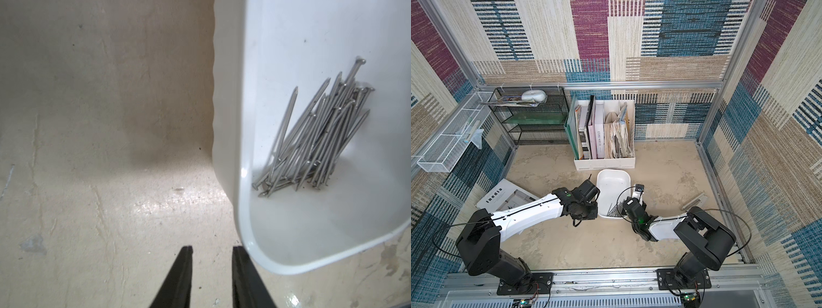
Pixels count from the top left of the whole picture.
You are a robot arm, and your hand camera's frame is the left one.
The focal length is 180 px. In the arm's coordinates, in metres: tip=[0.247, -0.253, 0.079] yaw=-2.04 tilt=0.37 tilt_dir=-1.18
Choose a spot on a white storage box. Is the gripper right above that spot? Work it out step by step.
White storage box: at (287, 50)
Where the gripper would land: (198, 200)
Offset right in the image ≈ 0.074 m
Offset up in the image ≈ 0.116 m
Image right, in the arm's axes = (cos(yaw), sin(yaw)) = (cos(-2.04), sin(-2.04)) = (-0.452, -0.892)
Image up, in the arm's axes = (-sin(yaw), cos(yaw)) = (0.892, -0.452)
Move = offset right × image right + offset up × image up = 0.074 × (-0.452, -0.892) + 0.116 × (0.892, -0.452) = (0.070, -0.118) m
Goal = tip + move = (0.247, -0.253) + (0.070, -0.118) = (0.317, -0.371) m
Length of the move = √(0.070² + (-0.118)²) = 0.137 m
Lined up (within 0.02 m)? 0.137 ≥ 0.02, so no
